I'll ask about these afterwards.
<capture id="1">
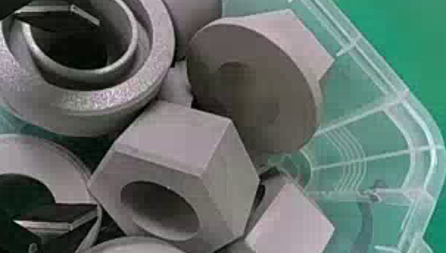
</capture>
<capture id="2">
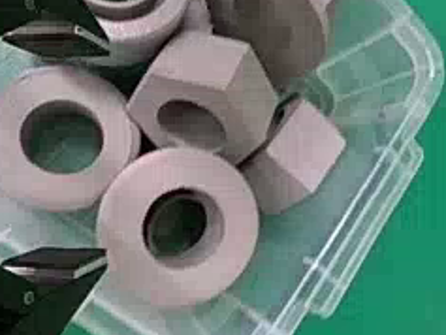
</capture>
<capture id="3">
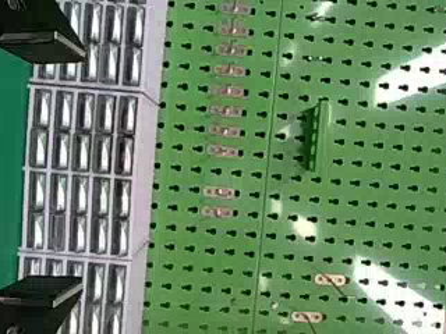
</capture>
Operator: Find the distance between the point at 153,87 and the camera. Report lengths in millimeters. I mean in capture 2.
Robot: 267 millimetres
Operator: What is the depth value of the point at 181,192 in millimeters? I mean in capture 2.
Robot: 280 millimetres
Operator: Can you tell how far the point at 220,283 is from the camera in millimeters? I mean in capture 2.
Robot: 259 millimetres
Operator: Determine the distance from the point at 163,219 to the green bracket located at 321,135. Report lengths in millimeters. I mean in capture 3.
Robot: 424 millimetres
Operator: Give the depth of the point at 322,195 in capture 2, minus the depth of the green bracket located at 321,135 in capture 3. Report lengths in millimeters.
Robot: -375 millimetres
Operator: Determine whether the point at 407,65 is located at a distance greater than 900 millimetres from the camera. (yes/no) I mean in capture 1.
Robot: no
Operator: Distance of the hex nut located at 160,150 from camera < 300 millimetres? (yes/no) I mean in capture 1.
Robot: yes
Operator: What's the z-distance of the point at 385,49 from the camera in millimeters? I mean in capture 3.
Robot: 739 millimetres
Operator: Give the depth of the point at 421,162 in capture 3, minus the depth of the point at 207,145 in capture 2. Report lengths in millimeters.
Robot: 446 millimetres
